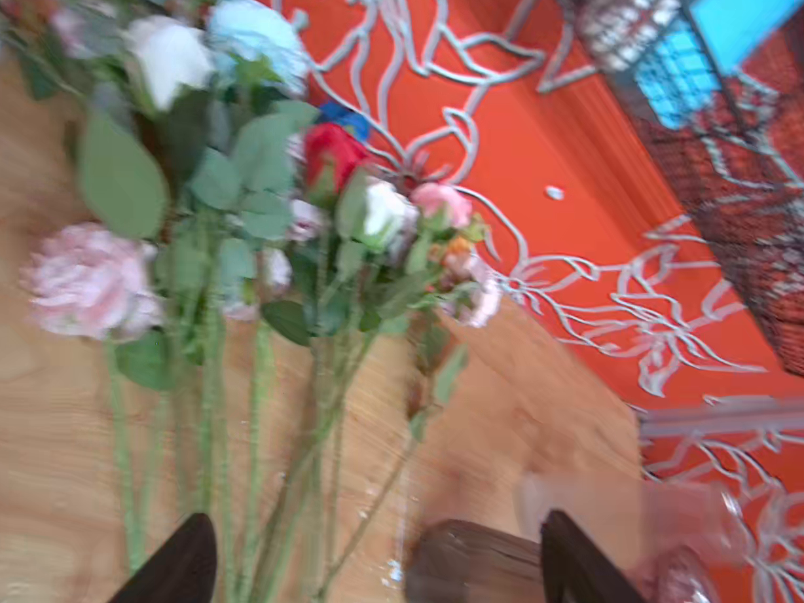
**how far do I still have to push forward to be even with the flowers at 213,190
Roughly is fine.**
22 cm

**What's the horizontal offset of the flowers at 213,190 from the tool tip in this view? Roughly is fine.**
10 cm left

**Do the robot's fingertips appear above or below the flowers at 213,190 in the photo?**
below

